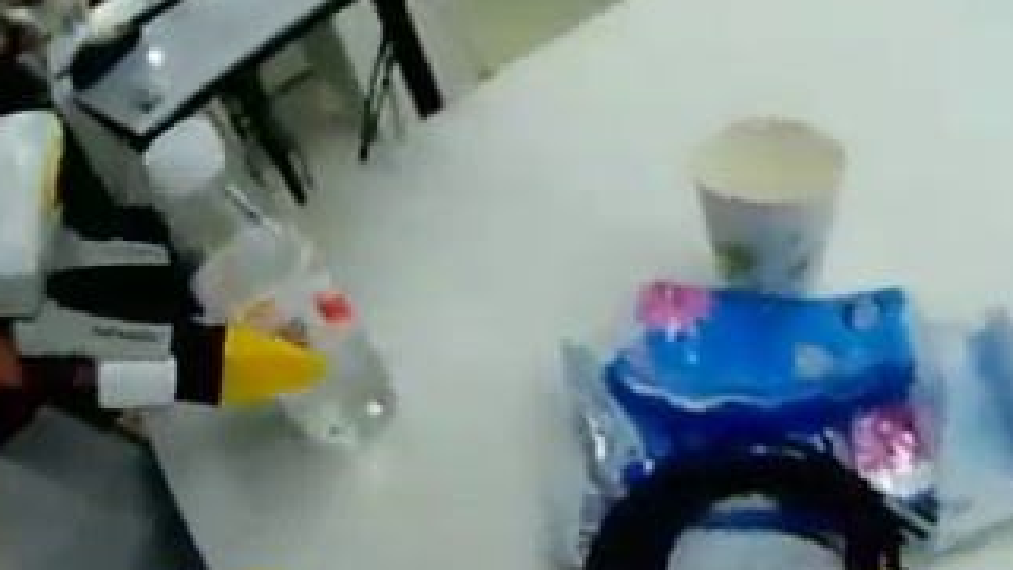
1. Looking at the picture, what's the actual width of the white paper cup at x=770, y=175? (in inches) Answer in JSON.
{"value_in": 2}
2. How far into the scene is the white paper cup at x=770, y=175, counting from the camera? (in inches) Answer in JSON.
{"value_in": 11}
